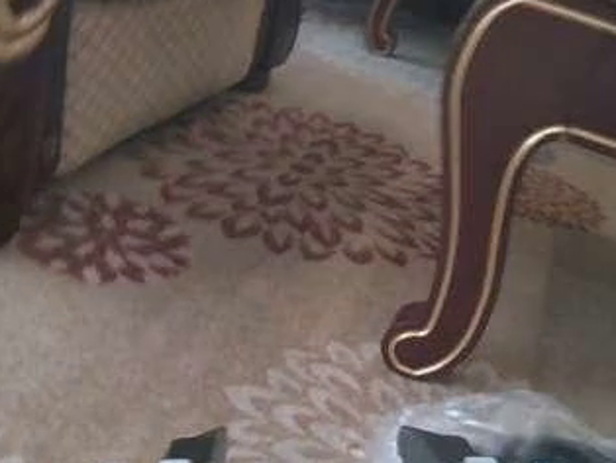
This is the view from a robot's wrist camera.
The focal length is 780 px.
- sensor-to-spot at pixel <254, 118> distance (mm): 1436
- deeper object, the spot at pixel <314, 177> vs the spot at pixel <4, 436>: spot at pixel <314, 177>
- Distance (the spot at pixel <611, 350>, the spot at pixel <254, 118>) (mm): 739
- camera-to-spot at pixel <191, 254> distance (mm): 973
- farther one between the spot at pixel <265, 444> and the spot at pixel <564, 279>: spot at pixel <564, 279>
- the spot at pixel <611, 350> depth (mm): 1027
